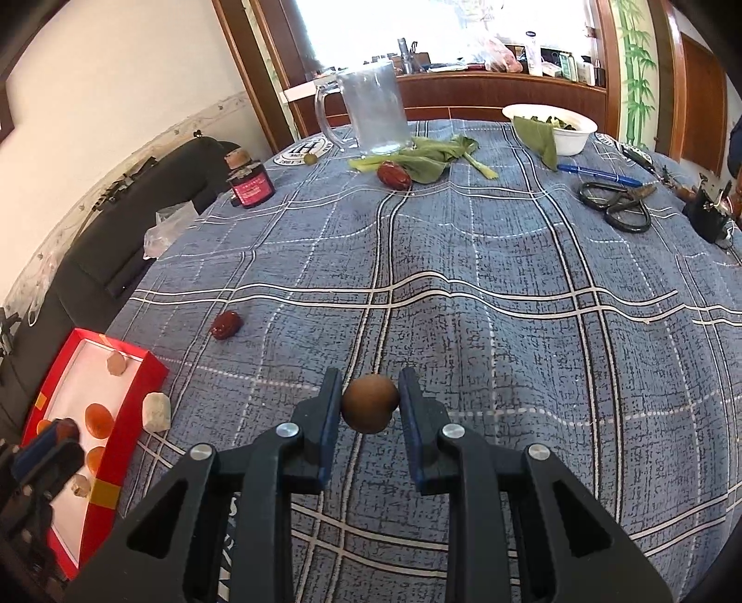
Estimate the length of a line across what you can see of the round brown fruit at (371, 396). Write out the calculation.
True size ≈ 2.6 cm
Edges: (354, 430), (383, 374)
Apparent size = sqrt((383 - 354)^2 + (430 - 374)^2) = 63 px
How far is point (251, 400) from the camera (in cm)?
17.2
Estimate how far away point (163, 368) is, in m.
0.204
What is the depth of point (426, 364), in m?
0.160
